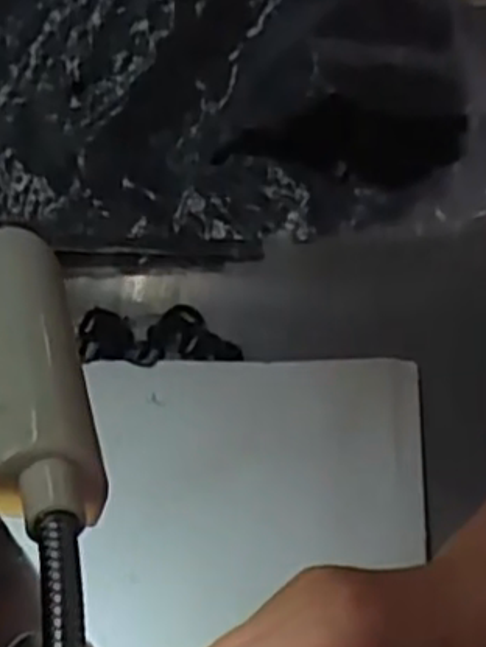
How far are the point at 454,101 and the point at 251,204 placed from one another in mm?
114

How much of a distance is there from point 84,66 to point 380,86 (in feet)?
0.50

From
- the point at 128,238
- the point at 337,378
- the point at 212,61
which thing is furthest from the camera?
the point at 212,61

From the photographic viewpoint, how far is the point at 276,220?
46.2 centimetres

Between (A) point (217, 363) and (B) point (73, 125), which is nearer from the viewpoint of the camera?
(A) point (217, 363)

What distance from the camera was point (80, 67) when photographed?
1.638 ft

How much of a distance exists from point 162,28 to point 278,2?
0.07m

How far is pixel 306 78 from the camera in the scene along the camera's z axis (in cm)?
46.2

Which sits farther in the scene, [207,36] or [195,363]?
[207,36]

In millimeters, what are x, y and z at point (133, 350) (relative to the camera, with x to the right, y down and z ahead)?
(-51, 13, 448)

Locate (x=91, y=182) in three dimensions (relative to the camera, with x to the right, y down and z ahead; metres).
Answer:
(-0.072, -0.067, 0.469)

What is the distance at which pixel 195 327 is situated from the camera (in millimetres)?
447

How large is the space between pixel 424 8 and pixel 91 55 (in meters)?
0.19

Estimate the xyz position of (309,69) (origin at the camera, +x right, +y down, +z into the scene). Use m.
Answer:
(0.032, -0.121, 0.465)

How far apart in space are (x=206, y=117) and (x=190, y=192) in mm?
47

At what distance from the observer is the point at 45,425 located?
0.17m

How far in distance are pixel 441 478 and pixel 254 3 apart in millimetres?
319

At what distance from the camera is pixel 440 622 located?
30.4 cm

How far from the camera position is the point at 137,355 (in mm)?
448

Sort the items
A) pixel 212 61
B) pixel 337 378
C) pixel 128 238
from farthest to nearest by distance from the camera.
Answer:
pixel 212 61
pixel 128 238
pixel 337 378

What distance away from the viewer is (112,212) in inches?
18.35

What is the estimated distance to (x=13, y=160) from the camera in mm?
470

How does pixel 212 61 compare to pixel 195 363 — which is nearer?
pixel 195 363
